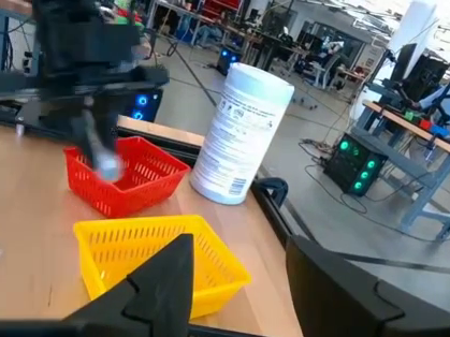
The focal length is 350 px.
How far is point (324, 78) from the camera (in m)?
4.778
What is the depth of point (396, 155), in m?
3.374
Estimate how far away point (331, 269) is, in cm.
8.0
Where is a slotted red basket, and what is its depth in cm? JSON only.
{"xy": [120, 202], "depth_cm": 43.4}
